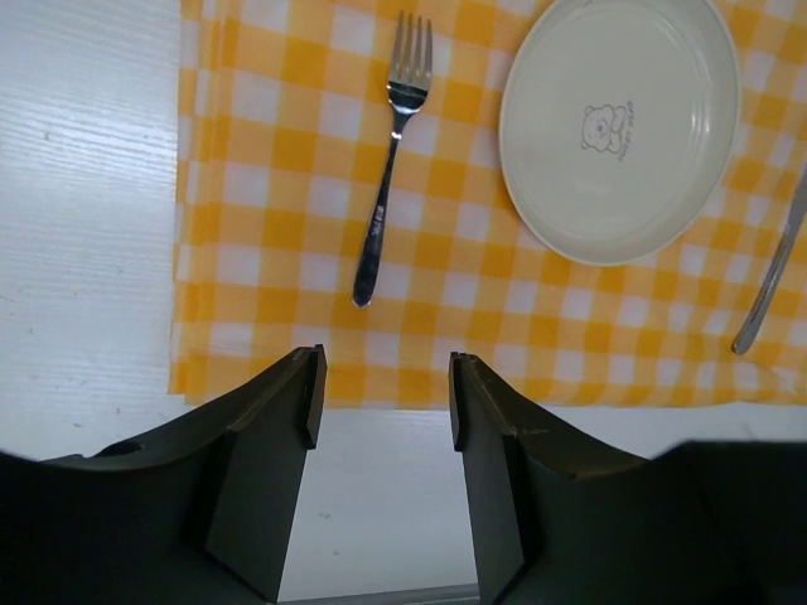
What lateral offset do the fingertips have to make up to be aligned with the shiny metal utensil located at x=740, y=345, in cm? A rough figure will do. Maybe 32 centimeters to the right.
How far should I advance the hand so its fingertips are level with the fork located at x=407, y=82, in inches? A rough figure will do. Around 9 inches forward.
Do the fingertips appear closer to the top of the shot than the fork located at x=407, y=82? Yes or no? No.
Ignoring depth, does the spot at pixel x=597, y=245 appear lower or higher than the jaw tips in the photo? In the photo, the spot at pixel x=597, y=245 appears higher than the jaw tips.
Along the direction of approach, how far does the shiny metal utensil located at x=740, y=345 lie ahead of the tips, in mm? Something like 180 millimeters.
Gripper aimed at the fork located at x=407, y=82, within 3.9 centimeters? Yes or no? yes
